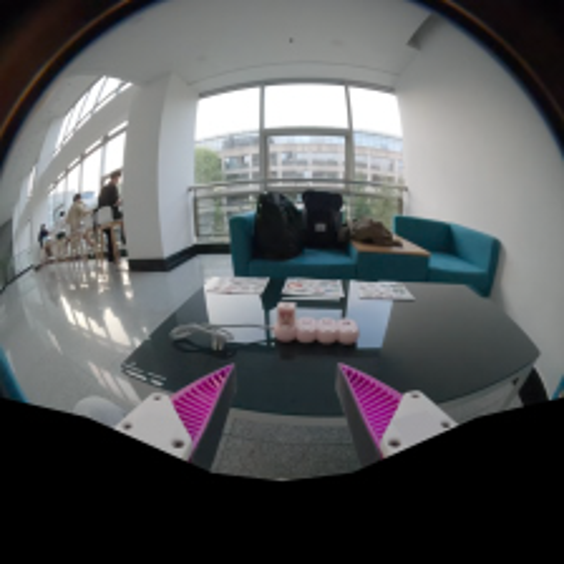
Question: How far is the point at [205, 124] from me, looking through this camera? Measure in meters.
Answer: 2.854 m

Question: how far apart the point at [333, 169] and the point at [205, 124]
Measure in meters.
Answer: 2.307 m

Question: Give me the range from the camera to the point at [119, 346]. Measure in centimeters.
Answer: 118.5 cm

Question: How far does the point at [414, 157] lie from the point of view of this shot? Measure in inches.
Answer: 86.4 in

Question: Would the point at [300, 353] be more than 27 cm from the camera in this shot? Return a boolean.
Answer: true

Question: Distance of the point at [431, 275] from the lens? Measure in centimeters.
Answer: 109.9 cm

